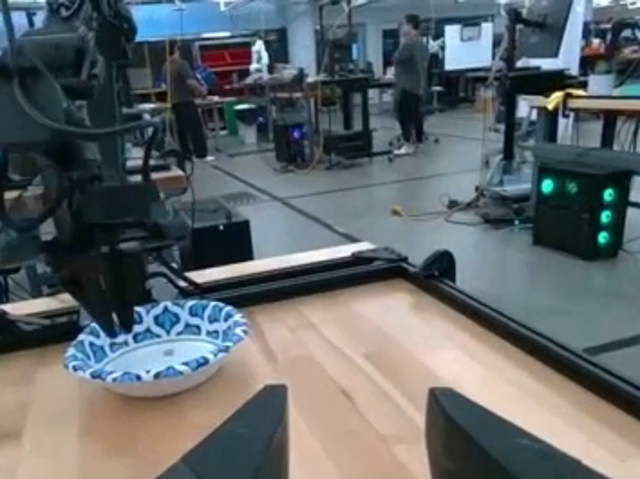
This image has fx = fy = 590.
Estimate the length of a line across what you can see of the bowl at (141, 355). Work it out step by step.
Actual size ≈ 17.4 cm
Edges: (66, 366), (247, 333)
Apparent size = √((247 - 66)² + (366 - 333)²) = 184 px
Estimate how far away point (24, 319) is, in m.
0.703
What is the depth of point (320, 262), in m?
0.841
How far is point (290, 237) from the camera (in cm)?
383.9
